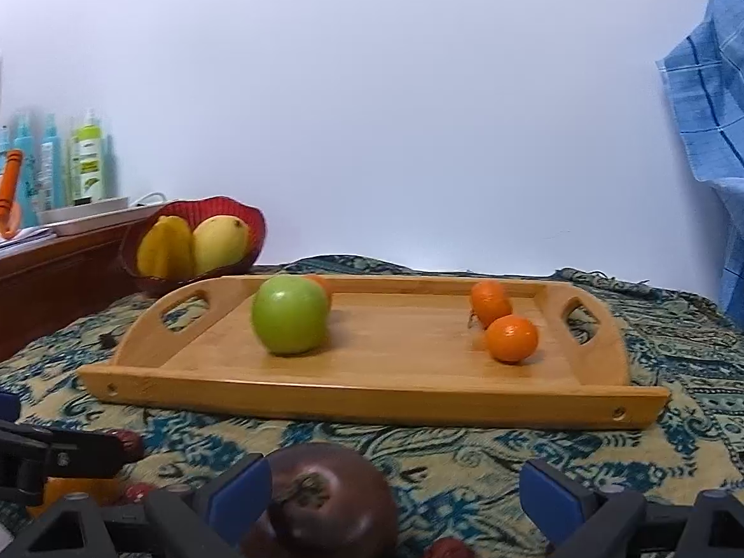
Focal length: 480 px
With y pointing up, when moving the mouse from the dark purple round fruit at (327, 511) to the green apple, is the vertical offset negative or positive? positive
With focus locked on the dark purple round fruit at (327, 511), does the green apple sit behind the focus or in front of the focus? behind the focus
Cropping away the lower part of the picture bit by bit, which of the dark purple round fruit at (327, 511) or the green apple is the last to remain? the green apple
